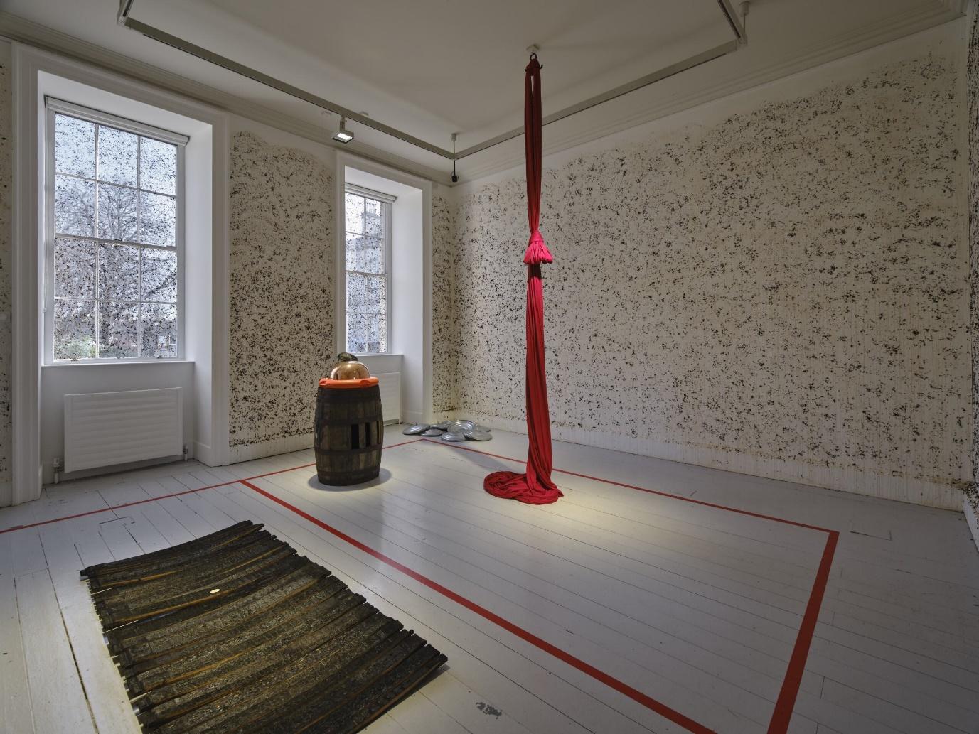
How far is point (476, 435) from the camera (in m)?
4.95
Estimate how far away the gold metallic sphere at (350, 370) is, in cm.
345.1
